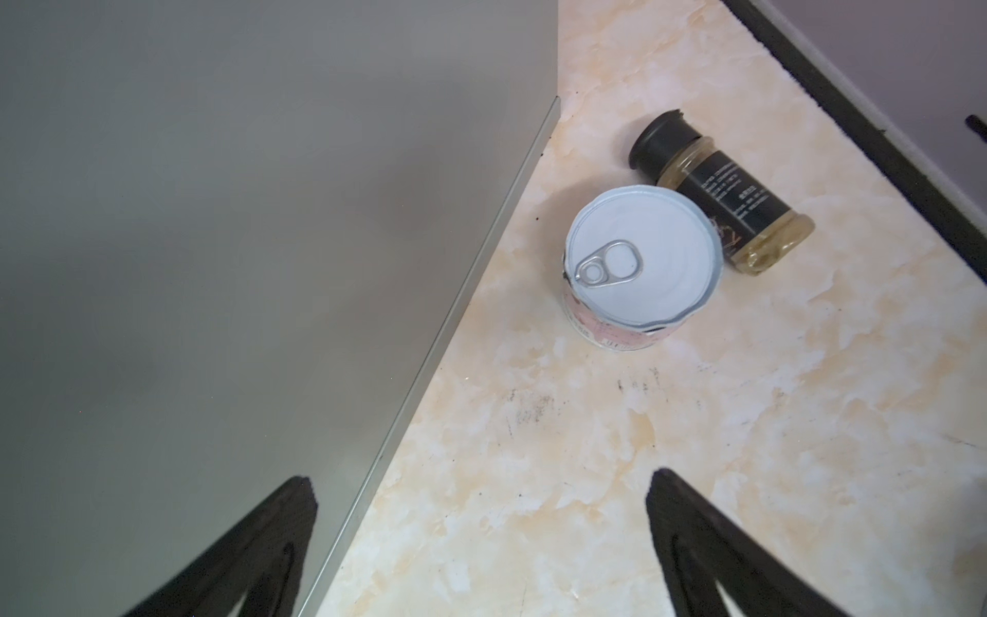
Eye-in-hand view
**to reach the dark spice jar the gripper should move how much each direction in its frame
Give it in meters. Number only. Positive means right and down and forward.**
0.145, -0.045, 0.143

